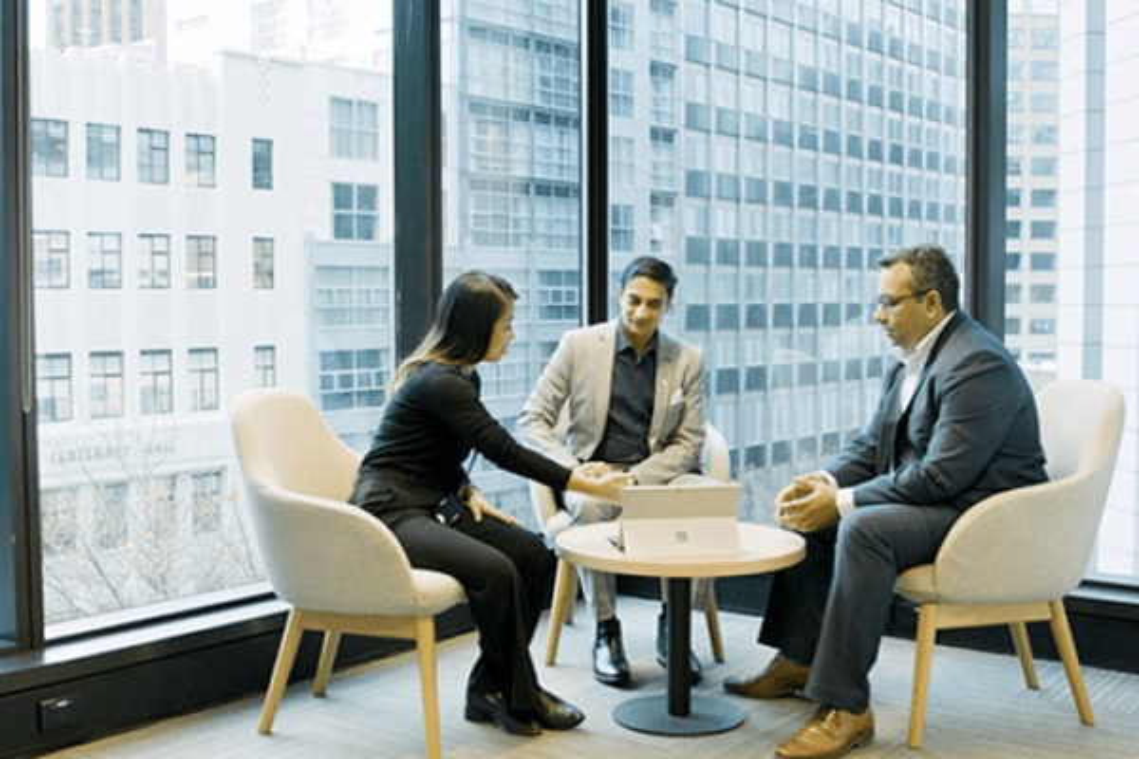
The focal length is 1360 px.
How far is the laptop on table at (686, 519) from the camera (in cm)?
327.0
